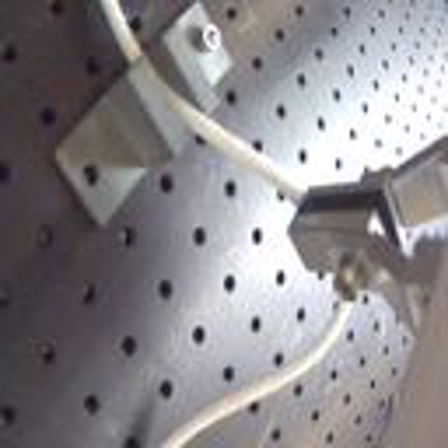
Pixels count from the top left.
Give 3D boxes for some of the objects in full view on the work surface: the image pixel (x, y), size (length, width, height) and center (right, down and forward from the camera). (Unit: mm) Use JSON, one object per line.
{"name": "metal bracket", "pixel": [134, 127], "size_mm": [37, 29, 28], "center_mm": [-39, -21, 131]}

